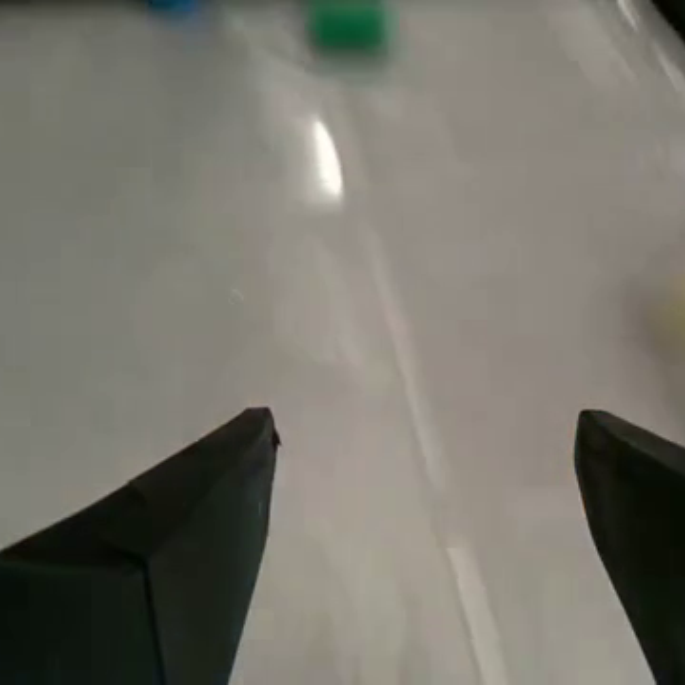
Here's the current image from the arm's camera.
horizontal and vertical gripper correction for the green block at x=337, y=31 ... 3 centimetres left, 11 centimetres up
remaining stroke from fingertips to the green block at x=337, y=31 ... 37 centimetres
